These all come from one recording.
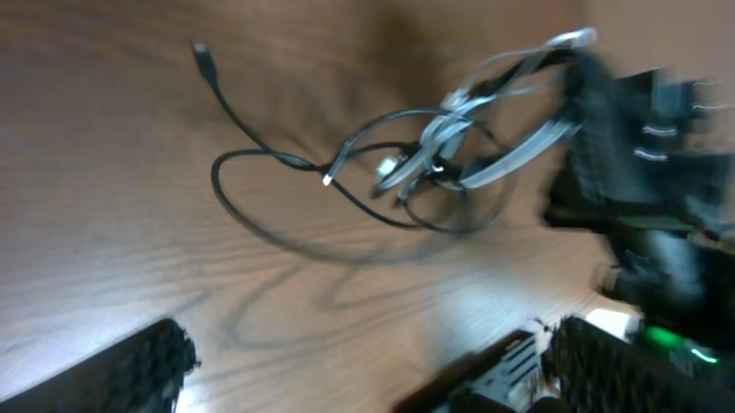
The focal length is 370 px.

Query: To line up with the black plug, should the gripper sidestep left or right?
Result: Left
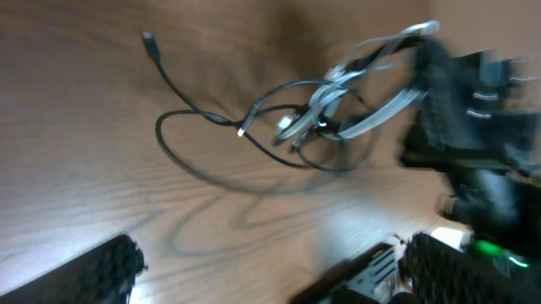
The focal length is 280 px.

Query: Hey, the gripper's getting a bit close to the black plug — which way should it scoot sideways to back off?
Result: Right
